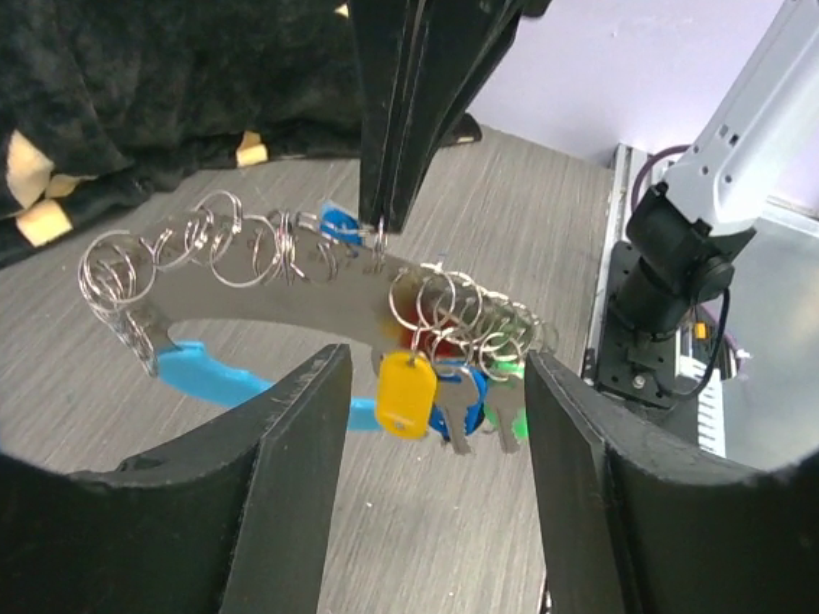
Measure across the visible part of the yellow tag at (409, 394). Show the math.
True span ~ 2.2 cm
Edge pixels: (377, 392), (434, 397)
Span in the image = sqrt((434 - 377)**2 + (397 - 392)**2) = 57 px
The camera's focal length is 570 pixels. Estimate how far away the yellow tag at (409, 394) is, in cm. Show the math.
Distance = focal length * true span / span in the image = 570 * 2.2 / 57 = 22.0 cm
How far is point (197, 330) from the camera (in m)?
0.451
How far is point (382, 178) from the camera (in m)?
0.163
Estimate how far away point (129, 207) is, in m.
0.516
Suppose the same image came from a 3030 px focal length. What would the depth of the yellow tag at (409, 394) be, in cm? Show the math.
Distance = focal length * true span / span in the image = 3030 * 2.2 / 57 = 116.9 cm
